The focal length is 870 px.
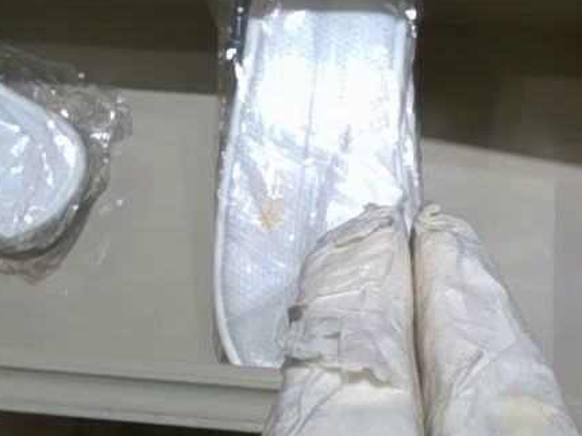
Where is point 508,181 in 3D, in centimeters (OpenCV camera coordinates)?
(12.0, -1.9, 48.1)

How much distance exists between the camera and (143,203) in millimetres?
507

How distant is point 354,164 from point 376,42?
6.3cm

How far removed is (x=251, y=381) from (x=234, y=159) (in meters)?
0.209

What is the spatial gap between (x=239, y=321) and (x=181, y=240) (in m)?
0.078

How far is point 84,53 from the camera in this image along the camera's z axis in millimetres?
540

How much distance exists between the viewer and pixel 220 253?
0.451 meters

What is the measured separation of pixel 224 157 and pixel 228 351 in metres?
0.100

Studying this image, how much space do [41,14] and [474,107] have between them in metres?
0.267

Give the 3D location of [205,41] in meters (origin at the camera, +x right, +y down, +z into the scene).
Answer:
(-0.051, -0.105, 0.541)

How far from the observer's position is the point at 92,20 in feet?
1.795

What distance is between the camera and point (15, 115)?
492mm

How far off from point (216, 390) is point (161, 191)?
268mm

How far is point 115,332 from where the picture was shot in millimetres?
482

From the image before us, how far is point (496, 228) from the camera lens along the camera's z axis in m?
0.473

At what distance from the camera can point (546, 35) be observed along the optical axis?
1.649 ft

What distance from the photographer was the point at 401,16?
1.443 ft

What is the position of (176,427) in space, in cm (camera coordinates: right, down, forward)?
(-3.4, 6.3, 26.0)
